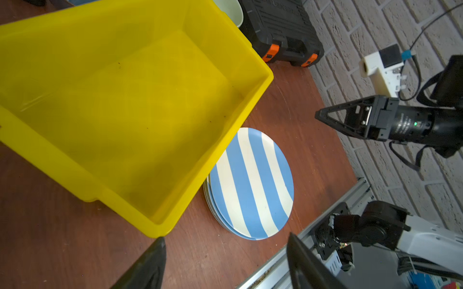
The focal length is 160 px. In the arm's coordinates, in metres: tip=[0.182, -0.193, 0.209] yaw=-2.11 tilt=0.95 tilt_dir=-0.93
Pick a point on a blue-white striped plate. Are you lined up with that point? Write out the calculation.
Blue-white striped plate: pixel (250, 184)
Where the gripper would land if lowered vertically: (167, 229)
Gap right in the picture ≈ 0.160 m
Gap up in the picture ≈ 0.077 m
Picture right, in the arm's axes = (cos(yaw), sin(yaw)) = (cos(-2.11), sin(-2.11)) = (-0.513, -0.858)
Picture up, in the arm's axes = (-sin(yaw), cos(yaw)) = (0.858, -0.513)
Move = gap right × picture right + gap up × picture up = 0.160 × (-0.513, -0.858) + 0.077 × (0.858, -0.513) = (-0.016, -0.177) m
Goal = tip + move = (0.182, -0.193) + (-0.016, -0.177) = (0.166, -0.370) m
Distance to move = √((-0.016)² + (-0.177)²) = 0.178 m
Lined up (within 0.02 m)? 0.178 ≥ 0.02, so no
